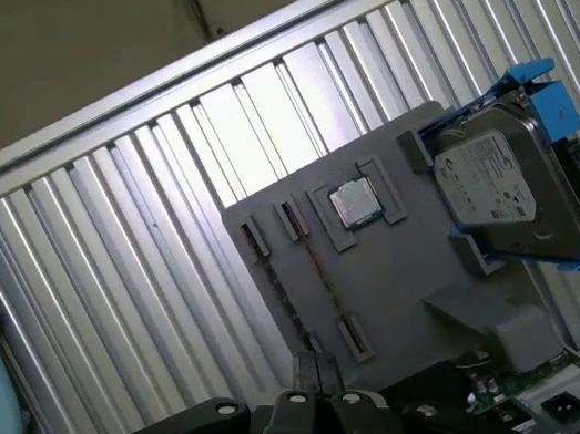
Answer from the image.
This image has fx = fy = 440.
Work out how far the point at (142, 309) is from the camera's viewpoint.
About 36.4cm

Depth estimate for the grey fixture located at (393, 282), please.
About 36.2cm

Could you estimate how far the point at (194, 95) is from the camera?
About 36.4cm

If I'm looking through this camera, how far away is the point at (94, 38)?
About 112.6cm

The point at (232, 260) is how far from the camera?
About 36.5cm

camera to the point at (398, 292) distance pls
About 36.2cm

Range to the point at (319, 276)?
About 35.9cm

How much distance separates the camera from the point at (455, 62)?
About 37.1cm

